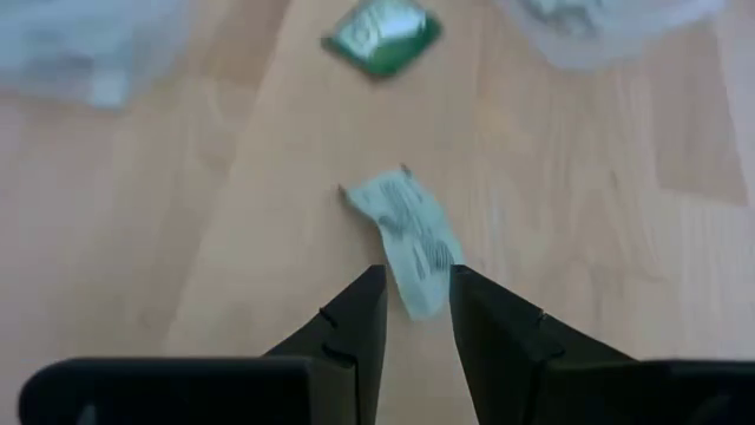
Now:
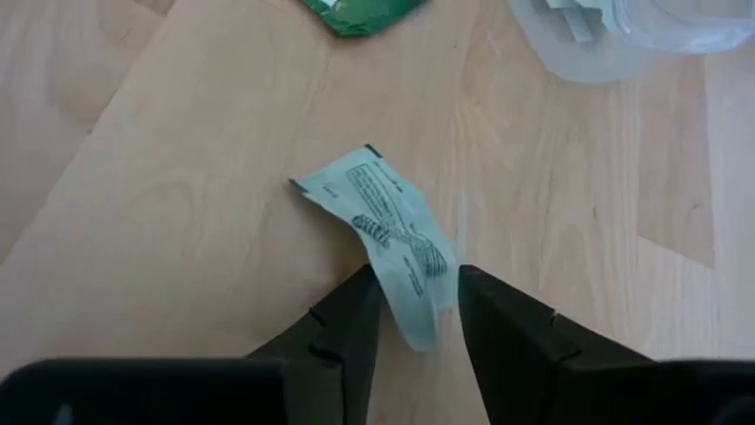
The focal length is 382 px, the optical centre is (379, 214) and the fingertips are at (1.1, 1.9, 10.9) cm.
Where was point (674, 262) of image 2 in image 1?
[701, 207]
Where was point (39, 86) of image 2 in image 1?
[194, 152]
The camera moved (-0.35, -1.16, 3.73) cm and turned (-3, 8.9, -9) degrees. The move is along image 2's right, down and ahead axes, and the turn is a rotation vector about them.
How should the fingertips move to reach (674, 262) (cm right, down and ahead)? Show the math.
Same point in image 1: (701, 207)
Lens distortion: small
Without the rotation = (701, 207) rotated by (3, -8.9, 9) degrees = (610, 230)
Disparity in x = 610 - 674 = -64 px
Pixels from centre = 610 - 379 = 231 px
Depth = (focal length * move right - pixels from centre * move ahead) / disparity = (382 * (-0.35) - 231 * 3.73) / (-64) = (-133.7 - 861.63) / (-64) = -995.33 / (-64) = 15.6 cm
Right of the camera ~ 12.2 cm
Down from the camera ~ 2.0 cm
From the fingertips = (right, down, depth) - fingertips = (12.2, 2.0, 15.6) - (1.1, 1.9, 10.9) = (11.1, 0.1, 4.7) cm
Between the fingers? no
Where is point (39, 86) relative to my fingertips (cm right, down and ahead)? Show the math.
Same point in image 1: (194, 152)
Lens distortion: small
Without the rotation = (194, 152) rotated by (3, -8.9, 9) degrees = (127, 88)
Disparity in x = 127 - 39 = 88 px
Pixels from centre = 127 - 379 = -252 px
Depth = (focal length * move right - pixels from centre * move ahead) / disparity = (382 * (-0.35) - (-252) * 3.73) / 88 = (-133.7 - (-939.96)) / 88 = 806.26 / 88 = 9.2 cm
Right of the camera = (x - centre x) * depth / focal length = (39 - 379) * 9.2 / 382 = -8.2 cm
Down from the camera = (y - centre y) * depth / focal length = (86 - 214) * 9.2 / 382 = -3.1 cm
From the fingertips = (right, down, depth) - fingertips = (-8.2, -3.1, 9.2) - (1.1, 1.9, 10.9) = (-9.3, -5.0, -1.7) cm
Between the fingers? no
